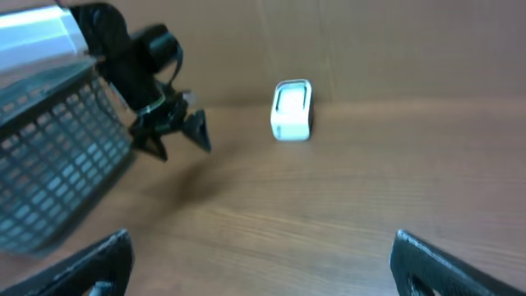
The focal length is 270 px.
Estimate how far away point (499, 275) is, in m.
0.326
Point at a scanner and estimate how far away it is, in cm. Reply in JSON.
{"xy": [292, 110], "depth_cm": 61.8}
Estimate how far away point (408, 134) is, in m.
0.553
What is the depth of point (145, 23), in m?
0.786
